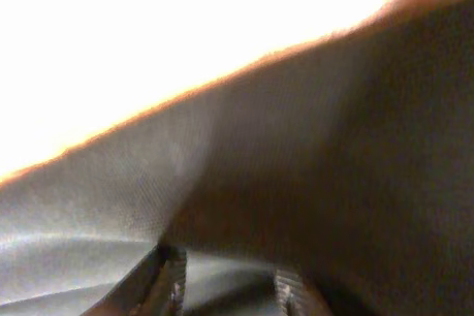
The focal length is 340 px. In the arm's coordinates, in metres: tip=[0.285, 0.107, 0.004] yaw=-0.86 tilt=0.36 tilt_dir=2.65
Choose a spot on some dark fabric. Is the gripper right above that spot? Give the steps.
Dark fabric: at (347, 167)
Where the gripper would land: (257, 187)
Error right in the picture ~ 0.028 m
Error up in the picture ~ 0.009 m
Picture right, in the arm's axes = (cos(yaw), sin(yaw)) = (cos(-0.86), sin(-0.86)) = (0.652, -0.758)
Picture up, in the arm's axes = (-sin(yaw), cos(yaw)) = (0.758, 0.652)
Move = error right * picture right + error up * picture up = 0.028 * (0.652, -0.758) + 0.009 * (0.758, 0.652) = (0.025, -0.015) m
Goal = tip + move = (0.285, 0.107) + (0.025, -0.015) = (0.310, 0.092) m
Length of the move = sqrt(0.025**2 + (-0.015)**2) = 0.029 m
Lined up (within 0.02 m)? 0.029 >= 0.02, so no
